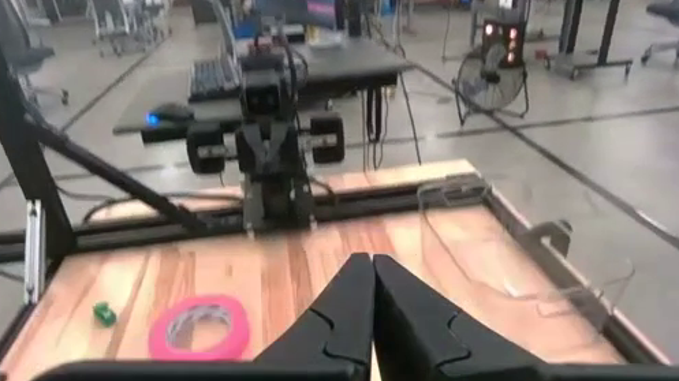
Input: how far away is the point at (131, 146) from the camera in this shot
Output: Roughly 3.42 meters
Input: Where along the depth axis is the point at (78, 74), counting from the camera?
Output: Roughly 5.03 meters
Input: How far does the camera sit from the point at (459, 40)?
Output: Roughly 4.91 meters
Input: which one is more distant the point at (67, 52) or the point at (160, 234)
Output: The point at (67, 52)
Input: Need to know the nearer one: the point at (616, 104) or the point at (268, 273).
Output: The point at (268, 273)
